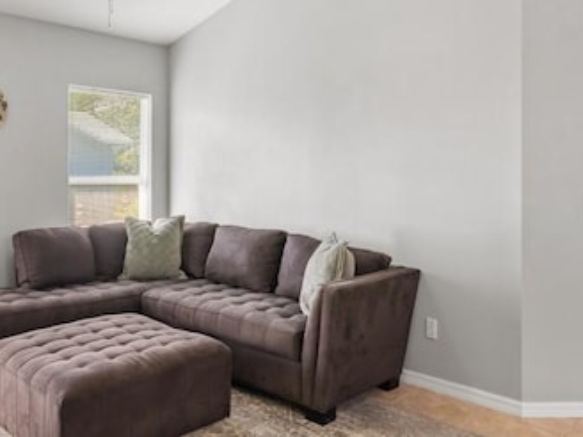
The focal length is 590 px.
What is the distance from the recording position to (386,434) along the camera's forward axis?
3118 mm

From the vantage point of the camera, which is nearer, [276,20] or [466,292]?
[466,292]

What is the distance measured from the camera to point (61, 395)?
2.56 metres

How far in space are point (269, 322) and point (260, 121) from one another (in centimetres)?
185

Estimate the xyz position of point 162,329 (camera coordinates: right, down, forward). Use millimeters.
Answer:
(-729, 612, 3354)

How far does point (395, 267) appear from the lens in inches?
148

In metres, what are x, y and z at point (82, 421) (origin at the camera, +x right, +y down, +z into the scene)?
(-0.90, 0.86, 2.59)

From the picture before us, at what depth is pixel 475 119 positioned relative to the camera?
3416mm

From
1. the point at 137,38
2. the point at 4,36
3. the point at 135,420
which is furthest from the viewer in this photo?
the point at 137,38

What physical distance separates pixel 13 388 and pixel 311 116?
258cm

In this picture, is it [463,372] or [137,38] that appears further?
[137,38]

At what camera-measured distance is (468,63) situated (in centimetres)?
342

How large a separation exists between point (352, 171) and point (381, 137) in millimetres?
321

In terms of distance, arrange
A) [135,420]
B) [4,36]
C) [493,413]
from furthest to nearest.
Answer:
[4,36] → [493,413] → [135,420]

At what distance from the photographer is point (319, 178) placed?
4.26 metres

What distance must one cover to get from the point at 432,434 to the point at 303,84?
2.45 metres

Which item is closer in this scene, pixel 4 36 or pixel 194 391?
pixel 194 391

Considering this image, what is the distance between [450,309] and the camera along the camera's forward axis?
361 centimetres

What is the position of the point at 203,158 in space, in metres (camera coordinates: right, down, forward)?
(-0.79, -0.54, 5.18)

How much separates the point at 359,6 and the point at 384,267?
173cm

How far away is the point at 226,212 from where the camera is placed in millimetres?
5018

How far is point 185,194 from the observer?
211 inches

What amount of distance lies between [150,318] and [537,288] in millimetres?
2266
